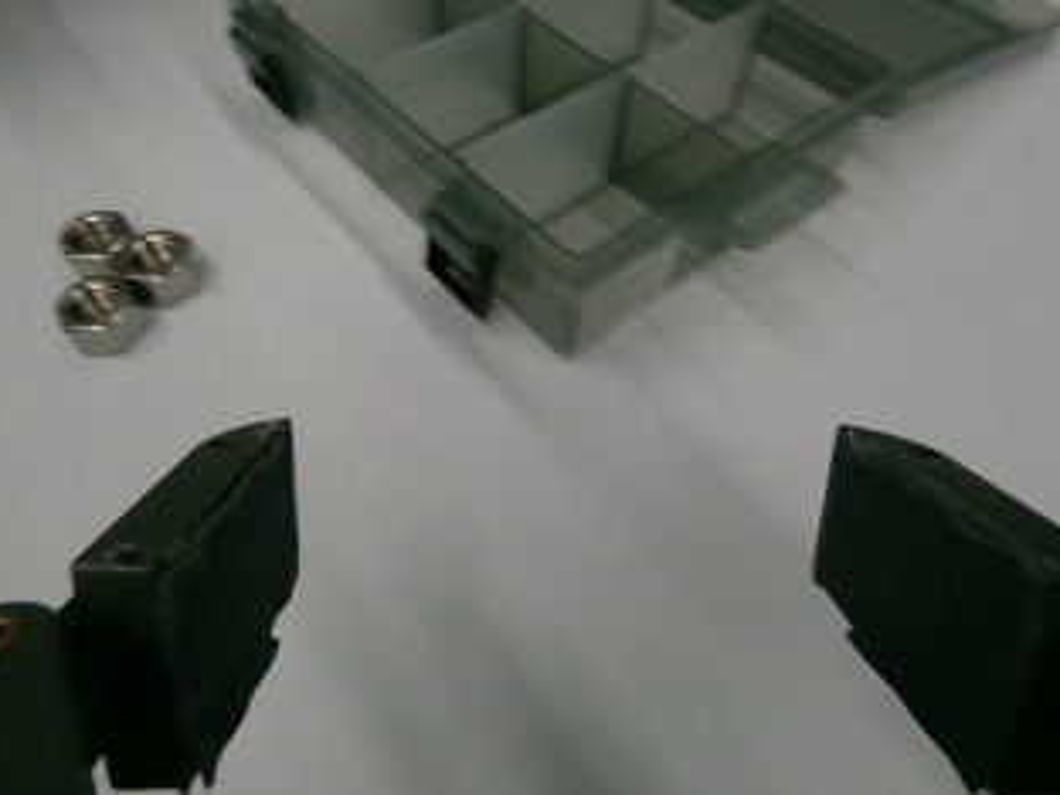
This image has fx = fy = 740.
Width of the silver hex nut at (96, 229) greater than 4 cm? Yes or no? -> No.
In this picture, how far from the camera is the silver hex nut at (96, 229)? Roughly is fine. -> 0.23 m.
